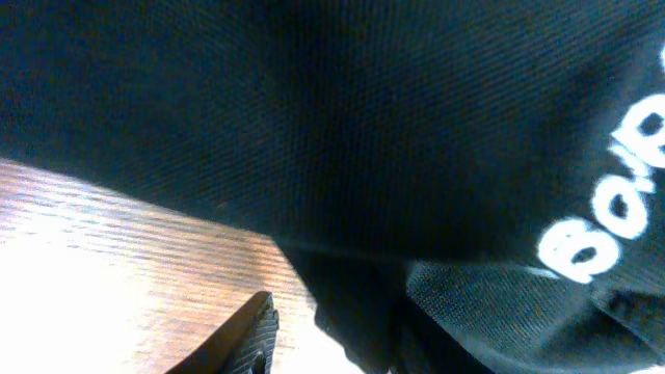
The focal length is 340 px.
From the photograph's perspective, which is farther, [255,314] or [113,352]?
[113,352]

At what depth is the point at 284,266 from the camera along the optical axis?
9.9 centimetres

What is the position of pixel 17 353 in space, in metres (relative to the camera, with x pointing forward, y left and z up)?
(0.110, 0.102, -0.055)

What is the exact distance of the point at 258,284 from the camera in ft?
0.33

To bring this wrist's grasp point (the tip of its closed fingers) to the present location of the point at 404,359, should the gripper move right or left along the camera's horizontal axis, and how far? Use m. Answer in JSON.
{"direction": "right", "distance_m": 0.018}

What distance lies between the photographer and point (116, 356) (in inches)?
4.43

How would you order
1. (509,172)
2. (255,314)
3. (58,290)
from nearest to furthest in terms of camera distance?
1. (509,172)
2. (255,314)
3. (58,290)

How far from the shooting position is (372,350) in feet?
0.28

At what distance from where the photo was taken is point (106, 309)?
103mm

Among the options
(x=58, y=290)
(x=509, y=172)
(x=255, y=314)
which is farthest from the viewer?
(x=58, y=290)

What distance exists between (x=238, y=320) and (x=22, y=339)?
8.8 centimetres

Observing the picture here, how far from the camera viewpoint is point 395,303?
8.7cm

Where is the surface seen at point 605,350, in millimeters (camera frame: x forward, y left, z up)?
(106, -88, -52)

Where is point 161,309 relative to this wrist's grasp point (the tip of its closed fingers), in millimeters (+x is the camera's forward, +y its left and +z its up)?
(9, 52, -3)

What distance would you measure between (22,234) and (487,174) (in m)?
0.12

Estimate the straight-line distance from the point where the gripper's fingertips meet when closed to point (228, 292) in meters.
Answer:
0.03

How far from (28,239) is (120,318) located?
0.03 meters

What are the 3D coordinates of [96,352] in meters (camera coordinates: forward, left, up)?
(0.111, 0.078, -0.055)

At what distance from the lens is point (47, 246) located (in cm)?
9.3

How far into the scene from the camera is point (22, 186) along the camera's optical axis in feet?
0.28

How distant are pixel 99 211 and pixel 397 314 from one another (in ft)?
0.27

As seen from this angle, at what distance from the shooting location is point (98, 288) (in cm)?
10.0

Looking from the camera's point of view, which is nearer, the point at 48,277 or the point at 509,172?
the point at 509,172

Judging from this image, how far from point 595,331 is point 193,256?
12.7cm

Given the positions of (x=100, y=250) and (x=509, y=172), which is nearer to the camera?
(x=509, y=172)

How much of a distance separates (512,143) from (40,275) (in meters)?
0.13

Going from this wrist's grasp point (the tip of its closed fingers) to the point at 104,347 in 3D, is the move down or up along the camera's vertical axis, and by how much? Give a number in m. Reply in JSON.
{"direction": "down", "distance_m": 0.019}
